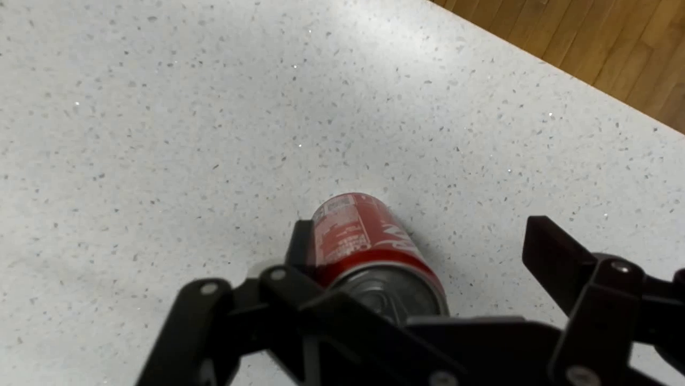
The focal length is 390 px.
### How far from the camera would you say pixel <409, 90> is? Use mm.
It's about 240 mm away.

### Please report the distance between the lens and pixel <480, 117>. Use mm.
247 mm.

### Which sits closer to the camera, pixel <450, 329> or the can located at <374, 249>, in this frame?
It's pixel <450, 329>.

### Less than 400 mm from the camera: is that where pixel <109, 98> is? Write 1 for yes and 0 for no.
1

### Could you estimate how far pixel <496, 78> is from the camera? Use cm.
I'd estimate 24.3 cm.

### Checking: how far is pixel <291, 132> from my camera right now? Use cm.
It's roughly 23.9 cm from the lens.

